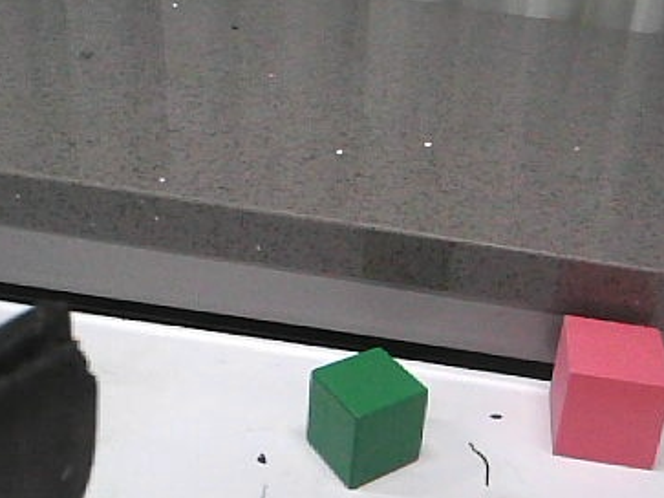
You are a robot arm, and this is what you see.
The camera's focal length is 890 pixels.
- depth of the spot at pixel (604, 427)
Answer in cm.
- Its depth is about 51.8cm.
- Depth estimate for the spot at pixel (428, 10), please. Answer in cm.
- Estimated at 108.1cm.
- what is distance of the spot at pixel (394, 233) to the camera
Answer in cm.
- Close to 57.0cm.
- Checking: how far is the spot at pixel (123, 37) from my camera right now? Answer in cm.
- The depth is 87.3cm.
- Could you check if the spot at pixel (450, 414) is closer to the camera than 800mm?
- yes
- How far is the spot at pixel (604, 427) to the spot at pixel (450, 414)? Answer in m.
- ~0.095m
